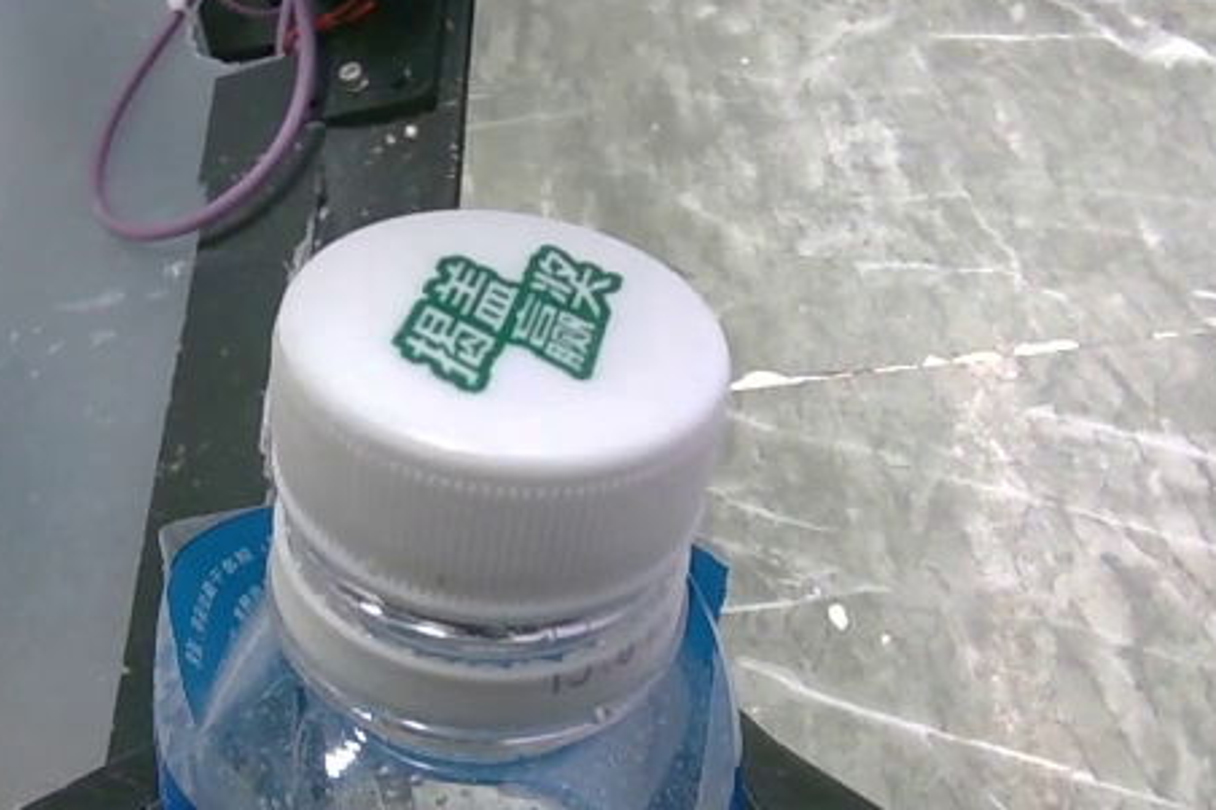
(1) depth of the white bottle cap
A) 6.0 centimetres
B) 3.0 centimetres
Solution: A
(2) Before I do anything, I need to know how wide the white bottle cap is.
Solution: 2.7 centimetres
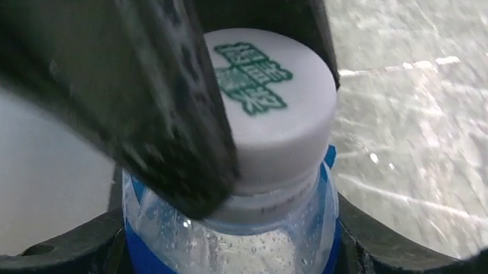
(3) depth of the white bottle cap
A) 6.4 centimetres
B) 12.8 centimetres
Solution: A
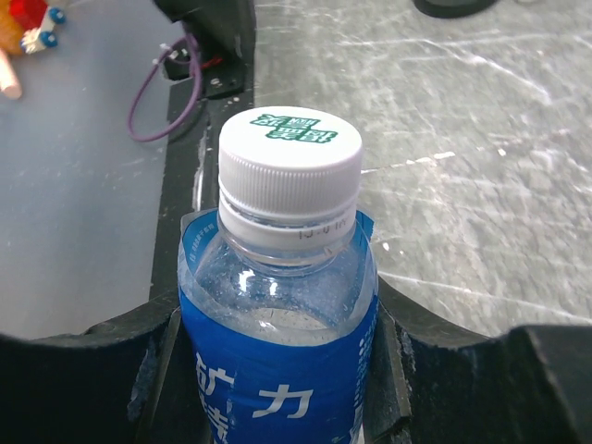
(4) depth of the cap at x=290, y=161
A) 3.3 centimetres
B) 11.8 centimetres
C) 6.3 centimetres
Solution: C
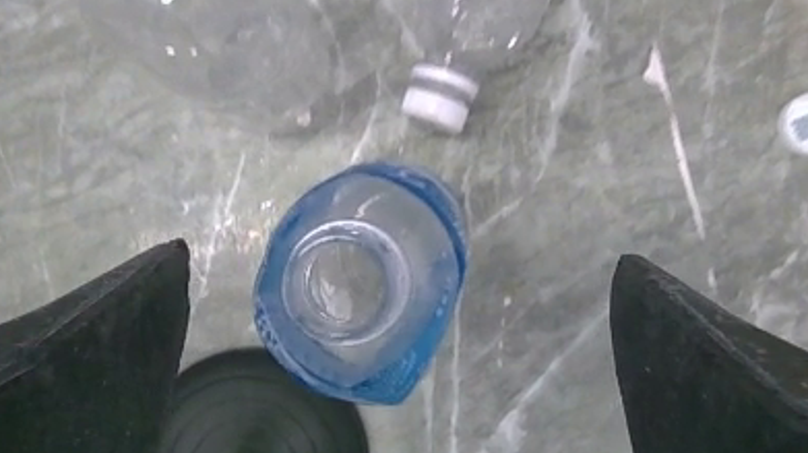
(5) depth of the white bottle cap at x=439, y=98
A) 35.7 centimetres
B) 66.3 centimetres
Solution: A
